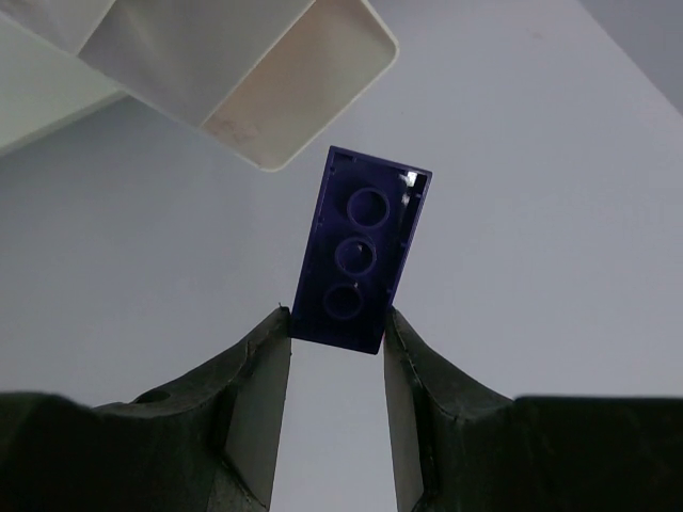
> distance camera point (250,93)
(a) 23 cm
(b) 41 cm
(a)
> Judge whether point (265,336) lies more than 5 cm away from the camera.
(a) Yes
(b) No
(a)
> Find the distance between point (65,212) and the camera.
(a) 31 cm
(b) 54 cm
(a)
> Identify the one closer to the camera: point (206,324) or point (396,276).
(a) point (206,324)
(b) point (396,276)
(b)
> How far is point (665,47) from me, looking through this camera?
(a) 72 cm
(b) 36 cm
(b)
> How much is the distance from point (396,276) to point (265,336)?
5 cm
> What distance is point (401,408) from the camera at?
(a) 16 cm
(b) 6 cm
(c) 11 cm
(d) 8 cm
(d)
